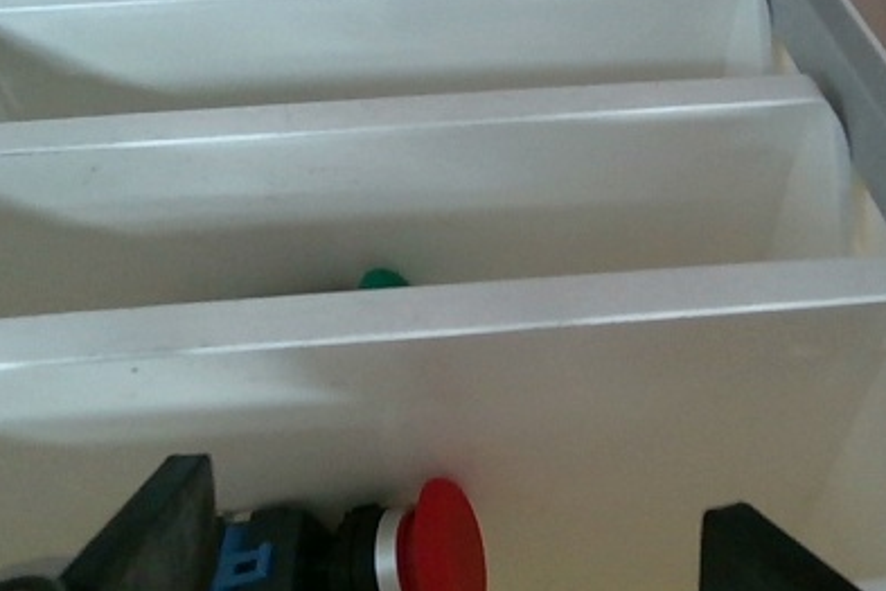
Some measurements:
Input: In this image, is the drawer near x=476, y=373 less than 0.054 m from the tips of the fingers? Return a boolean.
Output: true
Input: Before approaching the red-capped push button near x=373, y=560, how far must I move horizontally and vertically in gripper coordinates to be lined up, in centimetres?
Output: 2.6 cm to the left, 3.3 cm down
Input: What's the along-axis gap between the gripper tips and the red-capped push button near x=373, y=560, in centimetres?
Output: approximately 4.1 cm
